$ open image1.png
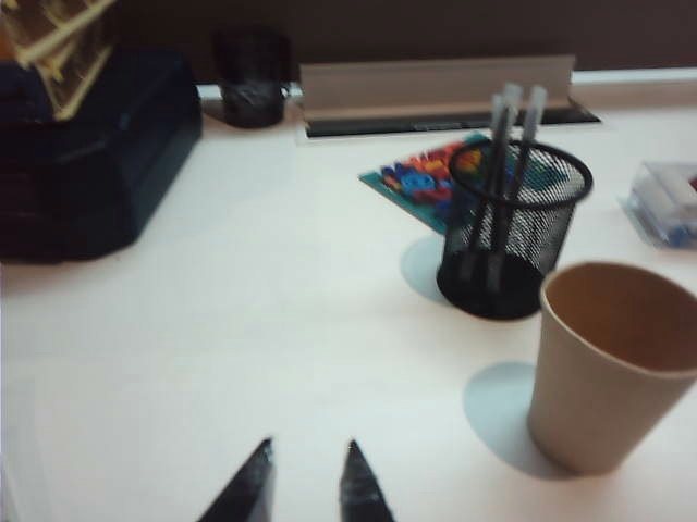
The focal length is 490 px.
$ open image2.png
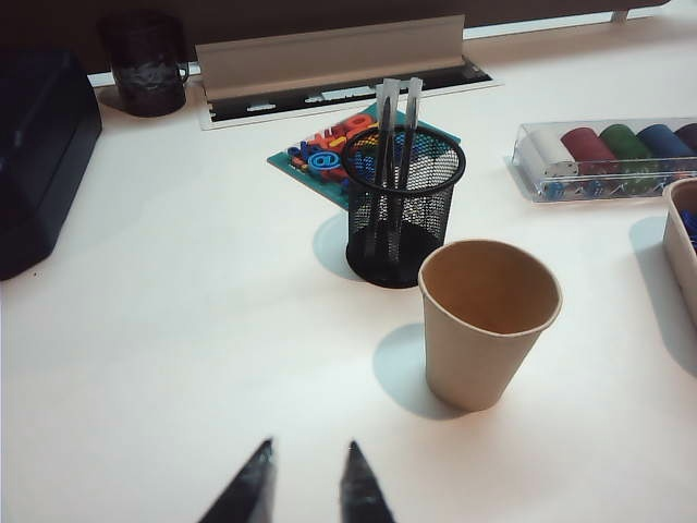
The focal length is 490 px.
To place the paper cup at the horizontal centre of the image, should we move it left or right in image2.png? left
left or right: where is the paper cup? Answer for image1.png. right
